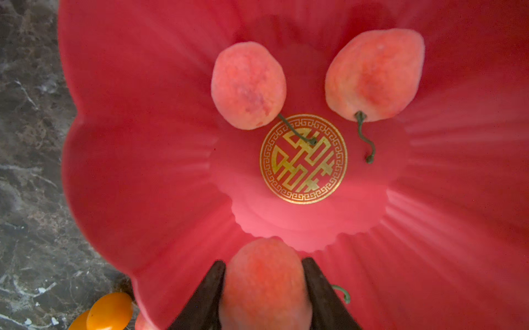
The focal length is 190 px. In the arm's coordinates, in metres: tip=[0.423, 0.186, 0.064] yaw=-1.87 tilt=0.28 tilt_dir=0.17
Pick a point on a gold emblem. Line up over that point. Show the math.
Gold emblem: pixel (303, 158)
Spot straight below the gripper: (273, 220)
Error right in the picture ≈ 0.020 m
Error up in the picture ≈ 0.046 m
Picture right, in the arm's axes = (cos(yaw), sin(yaw)) = (cos(-1.87), sin(-1.87)) = (-0.295, -0.956)
Picture up, in the arm's axes = (-sin(yaw), cos(yaw)) = (0.956, -0.295)
Move = error right * picture right + error up * picture up = 0.020 * (-0.295, -0.956) + 0.046 * (0.956, -0.295) = (0.038, -0.033) m
Goal = tip + move = (0.423, 0.186) + (0.038, -0.033) = (0.461, 0.153) m
Distance to move = sqrt(0.038^2 + (-0.033)^2) = 0.050 m
Lined up before moving (within 0.02 m)? 0.050 >= 0.02, so no
